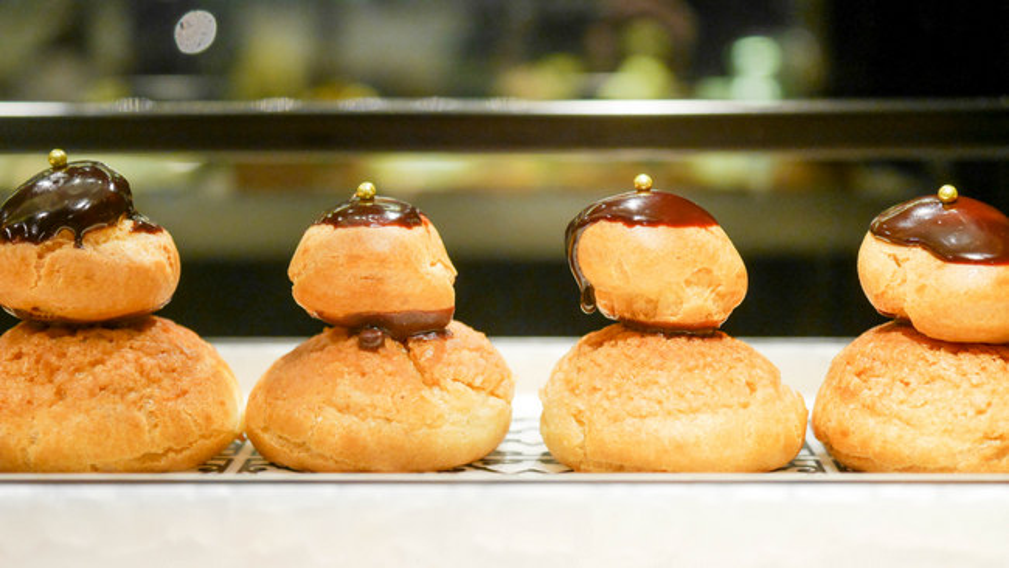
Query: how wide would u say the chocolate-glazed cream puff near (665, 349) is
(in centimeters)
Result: ~7.5 centimeters.
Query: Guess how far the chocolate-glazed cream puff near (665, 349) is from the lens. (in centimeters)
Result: ~39.7 centimeters.
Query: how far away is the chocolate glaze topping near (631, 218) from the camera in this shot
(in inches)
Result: ~15.3 inches.
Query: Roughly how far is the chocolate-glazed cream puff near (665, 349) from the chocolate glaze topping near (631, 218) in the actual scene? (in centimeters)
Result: ~3.7 centimeters.
